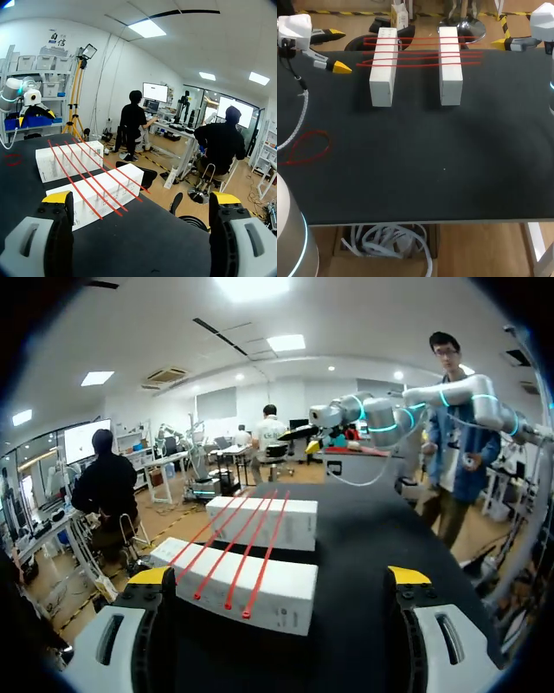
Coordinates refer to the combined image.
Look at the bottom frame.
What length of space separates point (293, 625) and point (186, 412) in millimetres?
6751

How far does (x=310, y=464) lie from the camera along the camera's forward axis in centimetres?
492.8

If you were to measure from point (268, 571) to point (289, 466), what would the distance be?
4582 mm

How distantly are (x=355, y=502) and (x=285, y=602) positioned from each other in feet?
1.896

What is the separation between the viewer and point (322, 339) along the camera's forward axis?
7.481 feet

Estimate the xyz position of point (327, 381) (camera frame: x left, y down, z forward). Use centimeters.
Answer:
(-131.1, -306.3, 439.7)

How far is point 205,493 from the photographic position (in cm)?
266.2

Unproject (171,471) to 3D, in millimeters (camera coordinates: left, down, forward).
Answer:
(3211, -571, 4649)

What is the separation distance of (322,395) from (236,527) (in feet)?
16.890

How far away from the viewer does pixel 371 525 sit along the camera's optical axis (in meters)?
0.513

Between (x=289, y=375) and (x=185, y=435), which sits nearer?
(x=185, y=435)

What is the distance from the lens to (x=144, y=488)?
379.1 cm

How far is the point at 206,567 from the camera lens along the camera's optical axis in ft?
0.768

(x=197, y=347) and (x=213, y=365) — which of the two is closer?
(x=197, y=347)

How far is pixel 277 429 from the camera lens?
227.1 centimetres

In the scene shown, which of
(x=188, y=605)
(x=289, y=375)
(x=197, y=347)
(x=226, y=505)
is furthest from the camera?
(x=289, y=375)

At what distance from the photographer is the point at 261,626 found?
233 mm

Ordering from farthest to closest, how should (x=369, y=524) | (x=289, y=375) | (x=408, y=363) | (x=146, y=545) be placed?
1. (x=289, y=375)
2. (x=408, y=363)
3. (x=146, y=545)
4. (x=369, y=524)

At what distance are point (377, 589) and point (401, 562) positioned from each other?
0.366 feet

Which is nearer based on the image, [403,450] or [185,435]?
[403,450]

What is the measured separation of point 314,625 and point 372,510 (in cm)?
48.0

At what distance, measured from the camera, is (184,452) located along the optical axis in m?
3.064

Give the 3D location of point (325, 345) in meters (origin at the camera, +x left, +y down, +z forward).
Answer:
(-0.837, -2.709, 2.553)
